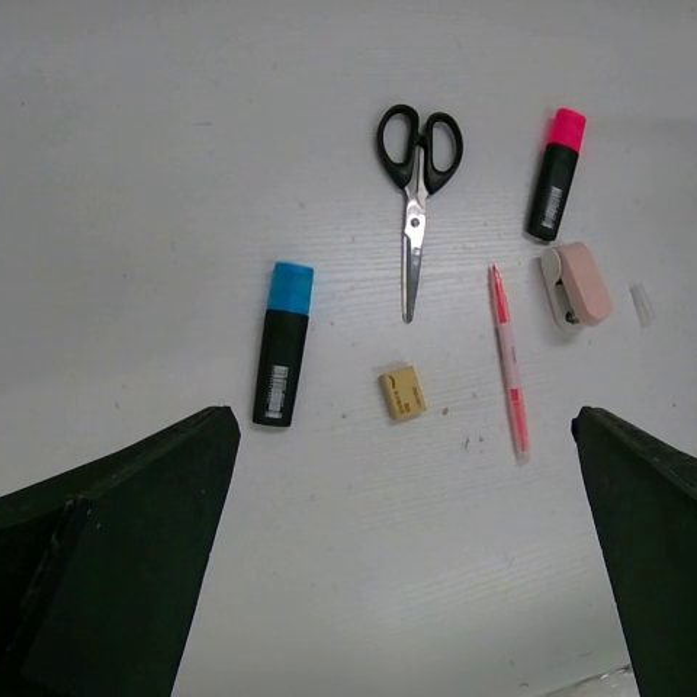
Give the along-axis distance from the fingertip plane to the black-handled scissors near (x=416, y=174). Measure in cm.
Around 27.8 centimeters to go.
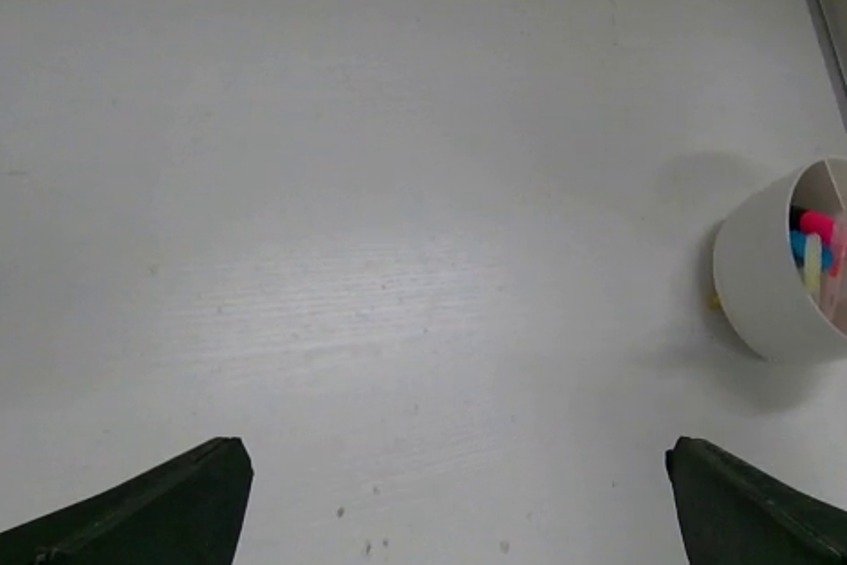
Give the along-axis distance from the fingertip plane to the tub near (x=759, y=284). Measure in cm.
Around 29.1 centimeters to go.
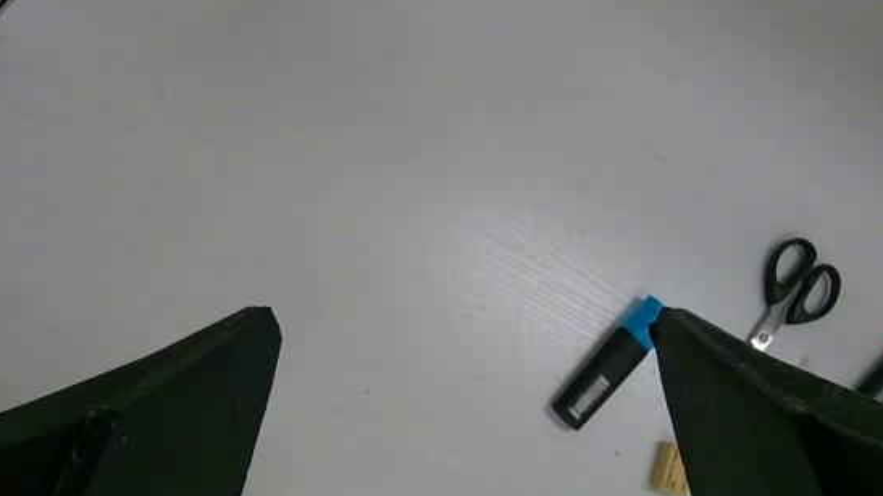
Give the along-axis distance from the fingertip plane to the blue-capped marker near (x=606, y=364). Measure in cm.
Around 12.4 centimeters to go.
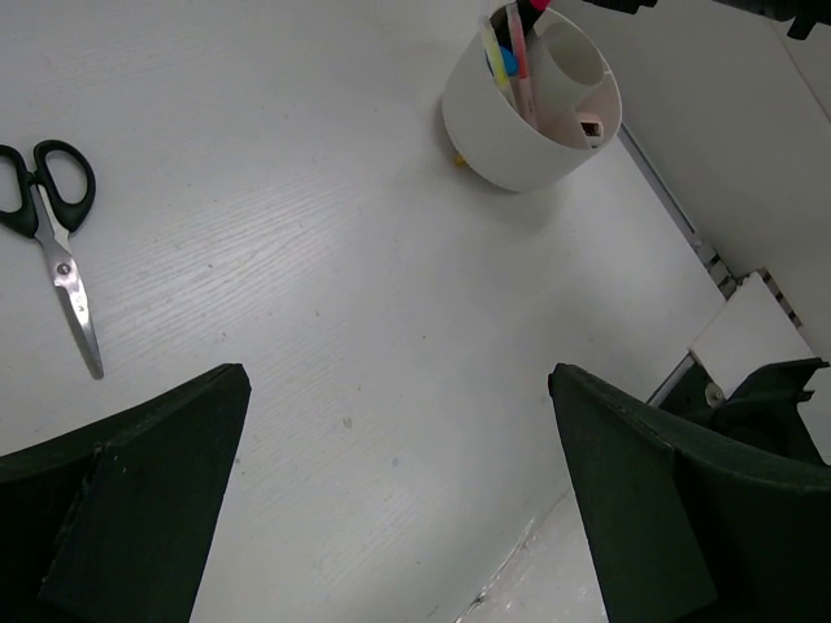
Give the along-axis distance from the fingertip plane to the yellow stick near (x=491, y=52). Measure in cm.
Around 33.0 centimeters to go.
